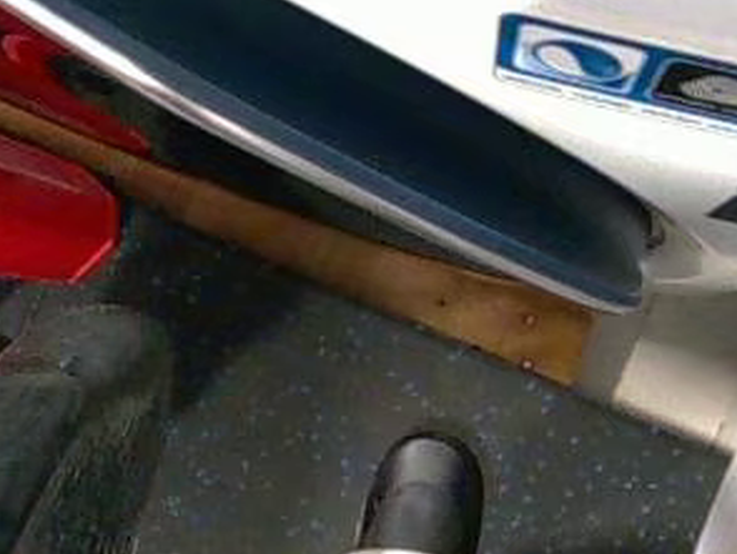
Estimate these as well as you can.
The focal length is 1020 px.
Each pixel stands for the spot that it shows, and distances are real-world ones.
point (297, 66) ↔ point (236, 520) distance: 52.0 cm
point (402, 339) camera range: 65.0 cm
lens-to-point (297, 66) distance: 17.5 cm
nearest to cam (point (179, 71)|point (236, 520)): point (179, 71)
straight-line distance point (179, 71) to point (653, 552): 54.4 cm
